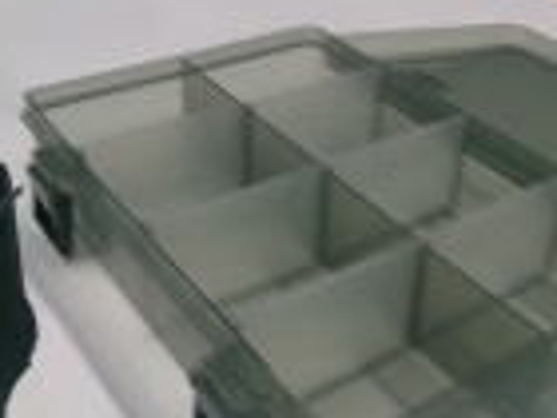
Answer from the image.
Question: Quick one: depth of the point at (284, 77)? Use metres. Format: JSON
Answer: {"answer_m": 0.38}

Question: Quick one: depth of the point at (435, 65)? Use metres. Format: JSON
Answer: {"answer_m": 0.41}

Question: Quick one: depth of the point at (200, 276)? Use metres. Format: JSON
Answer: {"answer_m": 0.27}

